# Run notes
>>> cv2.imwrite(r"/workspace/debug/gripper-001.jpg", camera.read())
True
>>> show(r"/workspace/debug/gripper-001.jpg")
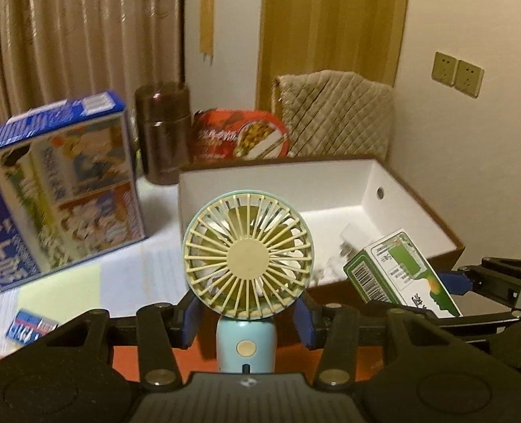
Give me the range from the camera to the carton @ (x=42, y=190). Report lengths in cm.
30.2 centimetres
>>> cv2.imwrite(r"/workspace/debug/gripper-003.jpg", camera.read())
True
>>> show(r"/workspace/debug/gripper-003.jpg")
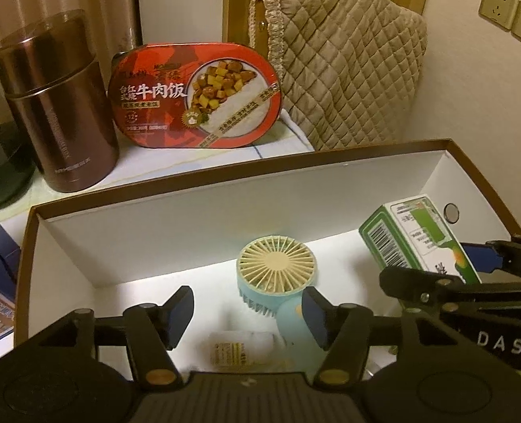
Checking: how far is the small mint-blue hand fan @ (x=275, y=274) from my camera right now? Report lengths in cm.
21.7 centimetres
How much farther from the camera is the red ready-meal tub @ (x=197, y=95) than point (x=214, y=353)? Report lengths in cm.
12.6 centimetres
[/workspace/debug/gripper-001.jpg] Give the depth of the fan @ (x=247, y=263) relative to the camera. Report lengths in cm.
12.6 centimetres
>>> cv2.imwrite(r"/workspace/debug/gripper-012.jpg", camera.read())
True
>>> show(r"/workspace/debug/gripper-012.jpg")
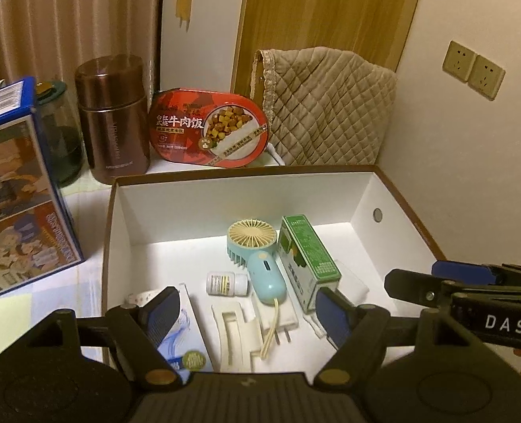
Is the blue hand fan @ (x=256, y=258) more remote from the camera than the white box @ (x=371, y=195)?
No
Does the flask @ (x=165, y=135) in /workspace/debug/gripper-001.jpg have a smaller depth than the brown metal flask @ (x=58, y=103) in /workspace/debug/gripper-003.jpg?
No
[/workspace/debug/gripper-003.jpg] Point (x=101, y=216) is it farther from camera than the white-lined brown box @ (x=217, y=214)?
No
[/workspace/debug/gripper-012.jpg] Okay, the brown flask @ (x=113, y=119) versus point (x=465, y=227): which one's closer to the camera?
The brown flask @ (x=113, y=119)
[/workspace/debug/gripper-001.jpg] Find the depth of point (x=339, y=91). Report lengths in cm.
72.3 centimetres
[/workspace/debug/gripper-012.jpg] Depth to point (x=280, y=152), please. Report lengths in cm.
63.8 centimetres
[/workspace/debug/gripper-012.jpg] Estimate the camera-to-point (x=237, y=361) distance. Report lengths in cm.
27.8 centimetres
